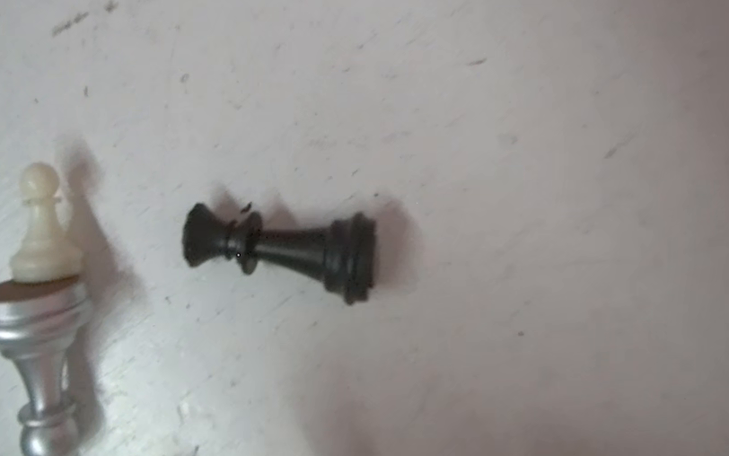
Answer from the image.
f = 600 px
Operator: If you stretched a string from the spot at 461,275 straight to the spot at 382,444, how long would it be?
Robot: Approximately 40 mm.
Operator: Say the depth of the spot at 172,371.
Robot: Approximately 139 mm.
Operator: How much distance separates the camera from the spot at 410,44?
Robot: Approximately 140 mm.
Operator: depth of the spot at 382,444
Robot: Approximately 139 mm.
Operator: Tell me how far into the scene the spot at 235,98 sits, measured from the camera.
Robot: Approximately 140 mm.
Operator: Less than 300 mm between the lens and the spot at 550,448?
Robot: Yes.
